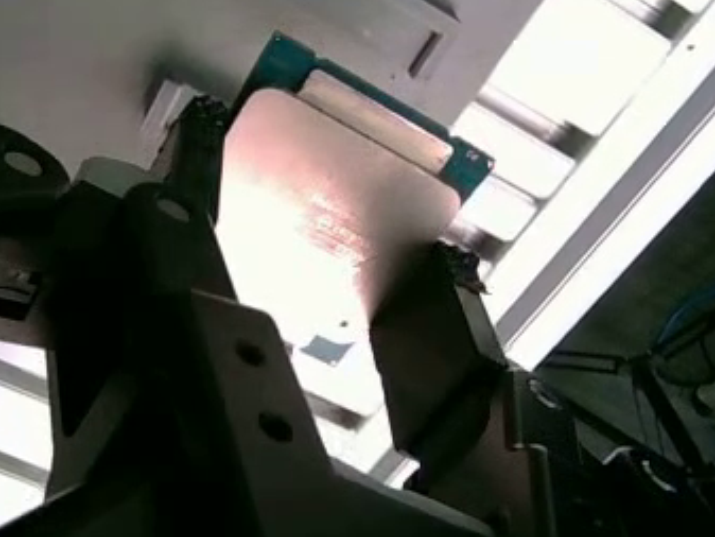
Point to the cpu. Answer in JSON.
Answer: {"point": [327, 223]}
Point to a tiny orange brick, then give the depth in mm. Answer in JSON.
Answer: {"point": null, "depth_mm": null}
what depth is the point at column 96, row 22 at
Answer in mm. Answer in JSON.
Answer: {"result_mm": 210}
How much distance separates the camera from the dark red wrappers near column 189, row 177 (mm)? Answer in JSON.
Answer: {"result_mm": null}
